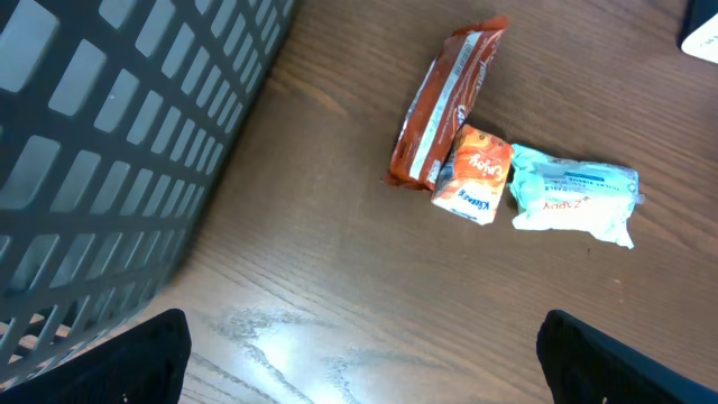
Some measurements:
[request] Quick one: depth of the orange packet at [475, 172], in inches? Reply in plain English.
[reply] Looks like 12in.
[request] Judging by the image, how wide do you think the orange-red wrapper is, in inches? Reply in plain English.
[reply] That'd be about 2in.
[request] In the real world, how wide is the orange packet at [475, 172], in inches? Reply in plain English.
[reply] Just about 2in.
[request] Give an estimate of the overall length of the orange-red wrapper. In inches, please. Reply in plain English.
[reply] Around 6in long.
